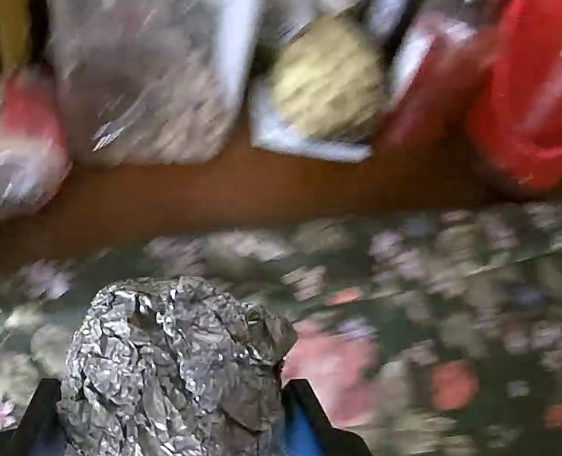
**What's the camera depth reading for the spot at pixel (85, 436), in inches? No need to be exact. Write numbers in words.**
three inches

**Is it the case that the spot at pixel (66, 100) is closer to the camera than the spot at pixel (134, 410)?**
nope

**The spot at pixel (160, 14) is how far from the camera, in inches? No need to be exact. Write numbers in words.**
seven inches

**Check whether the distance from the camera to the spot at pixel (369, 0) exceeds 30 inches.**
nope

**Measure the straight-line distance from the spot at pixel (134, 410) to the spot at pixel (160, 14). I need it in inches. No need to be exact. Write numbers in words.**
six inches

